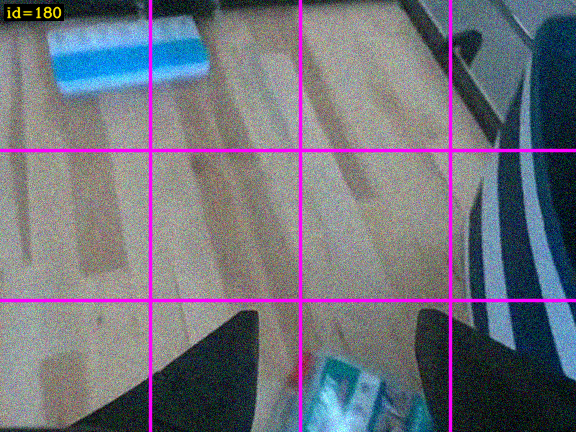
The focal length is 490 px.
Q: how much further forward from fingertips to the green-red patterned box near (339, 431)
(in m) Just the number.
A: 0.220
